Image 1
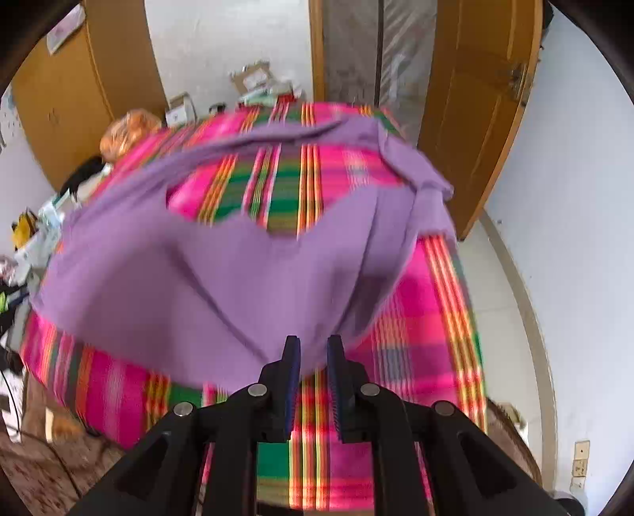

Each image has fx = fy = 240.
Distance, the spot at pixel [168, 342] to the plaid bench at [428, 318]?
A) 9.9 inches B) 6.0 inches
A

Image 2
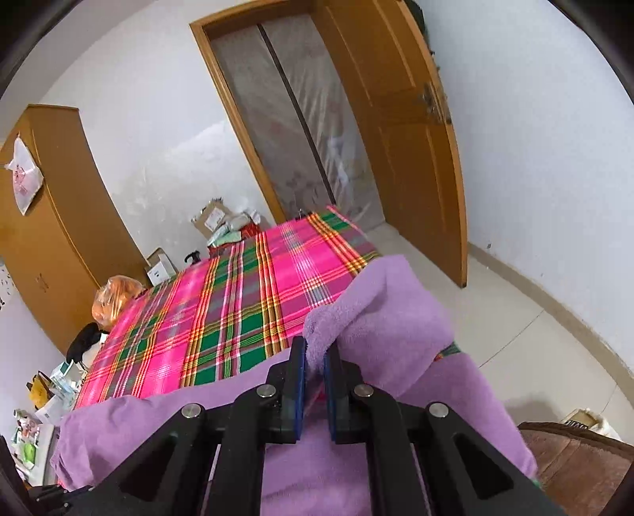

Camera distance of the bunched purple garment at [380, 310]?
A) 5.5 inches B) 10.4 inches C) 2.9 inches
A

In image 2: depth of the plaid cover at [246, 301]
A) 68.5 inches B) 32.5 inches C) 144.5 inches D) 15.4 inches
D

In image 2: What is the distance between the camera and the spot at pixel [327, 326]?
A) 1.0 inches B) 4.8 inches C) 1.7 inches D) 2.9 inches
B

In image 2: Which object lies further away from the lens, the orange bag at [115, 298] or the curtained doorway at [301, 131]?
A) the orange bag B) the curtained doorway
B

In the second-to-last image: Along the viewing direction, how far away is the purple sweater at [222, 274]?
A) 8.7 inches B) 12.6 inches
A

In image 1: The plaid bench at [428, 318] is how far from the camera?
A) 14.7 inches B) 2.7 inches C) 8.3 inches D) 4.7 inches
C

